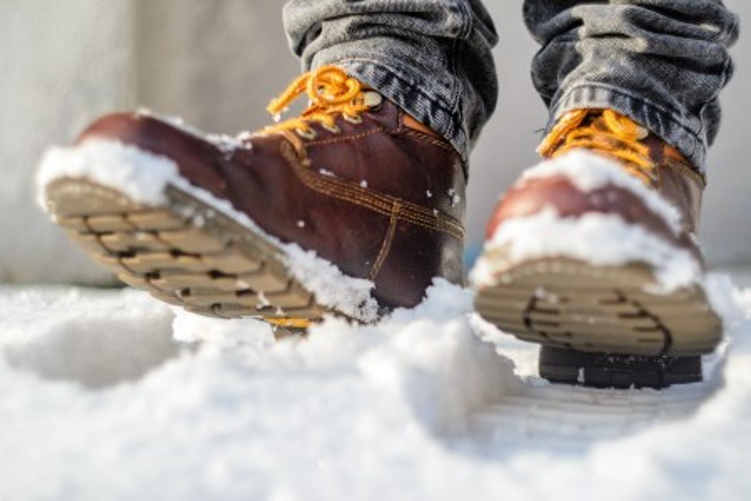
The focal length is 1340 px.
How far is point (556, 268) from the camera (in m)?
0.721
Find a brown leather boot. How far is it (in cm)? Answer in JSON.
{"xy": [271, 207], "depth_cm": 86.6}
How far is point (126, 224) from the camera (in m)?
0.797
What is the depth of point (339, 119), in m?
0.948
